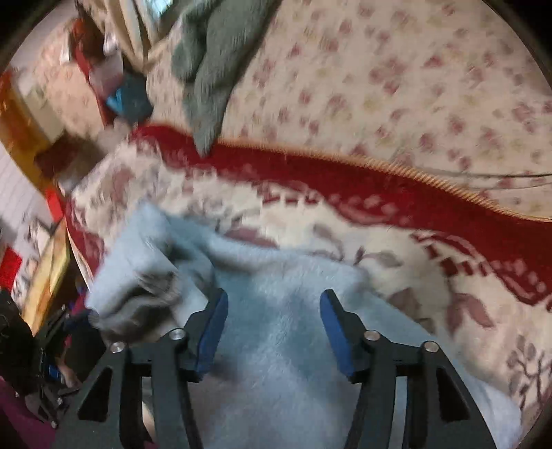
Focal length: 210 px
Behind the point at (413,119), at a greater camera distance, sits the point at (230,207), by 12.3 centimetres.
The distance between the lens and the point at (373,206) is 28.1 centimetres.
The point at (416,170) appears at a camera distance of 25.7 centimetres.
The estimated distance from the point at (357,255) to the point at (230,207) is 22.0 centimetres.
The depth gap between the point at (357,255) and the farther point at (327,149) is 11.1 centimetres.
